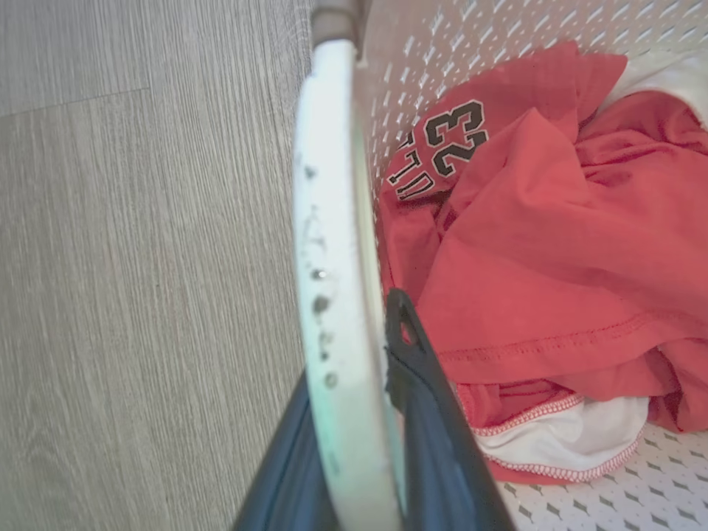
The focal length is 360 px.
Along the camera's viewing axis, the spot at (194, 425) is 25 cm out.
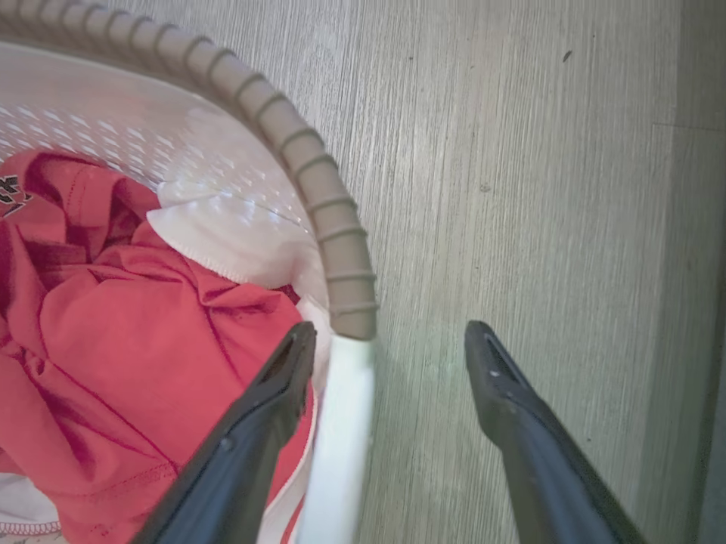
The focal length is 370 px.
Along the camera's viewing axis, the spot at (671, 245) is 19 cm out.
